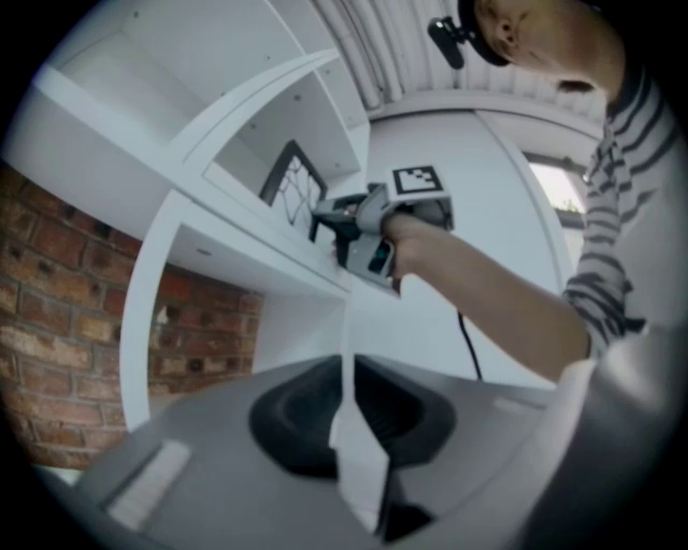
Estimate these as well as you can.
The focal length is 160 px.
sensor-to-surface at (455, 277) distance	13 cm
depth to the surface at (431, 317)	51 cm
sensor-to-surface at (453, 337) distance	46 cm
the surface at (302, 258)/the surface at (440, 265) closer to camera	The surface at (440, 265)
